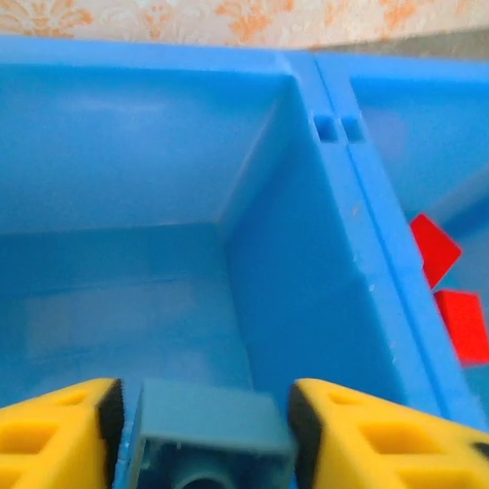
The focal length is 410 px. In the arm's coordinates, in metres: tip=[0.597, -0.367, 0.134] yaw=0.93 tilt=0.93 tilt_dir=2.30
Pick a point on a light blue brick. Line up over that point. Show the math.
Light blue brick: at (208, 427)
Where the gripper would land: (206, 397)
Error right in the image ≈ -0.002 m
Error up in the image ≈ -0.007 m
Image right, in the arm's axes = (cos(yaw), sin(yaw)) = (cos(0.93), sin(0.93)) = (0.598, 0.802)
Image up, in the arm's axes = (-sin(yaw), cos(yaw)) = (-0.802, 0.598)
Move = error right × image right + error up × image up = -0.002 × (0.598, 0.802) + (-0.007) × (-0.802, 0.598) = (0.004, -0.006) m
New position = tip + move = (0.597, -0.367) + (0.004, -0.006) = (0.601, -0.373) m
Length of the move = √(0.004² + (-0.006)²) = 0.007 m
Lined up already (within 0.02 m)? 0.007 < 0.02, so yes
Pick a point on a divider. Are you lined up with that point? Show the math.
Divider: at (360, 237)
Where the gripper would land: (206, 397)
Error right in the image ≈ 0.047 m
Error up in the image ≈ 0.045 m
Image right, in the arm's axes = (cos(yaw), sin(yaw)) = (cos(0.93), sin(0.93)) = (0.598, 0.802)
Image up, in the arm's axes = (-sin(yaw), cos(yaw)) = (-0.802, 0.598)
Move = error right × image right + error up × image up = 0.047 × (0.598, 0.802) + 0.045 × (-0.802, 0.598) = (-0.008, 0.065) m
New position = tip + move = (0.597, -0.367) + (-0.008, 0.065) = (0.589, -0.302) m
Length of the move = √((-0.008)² + 0.065²) = 0.065 m
Lined up (within 0.02 m)? 0.065 ≥ 0.02, so no
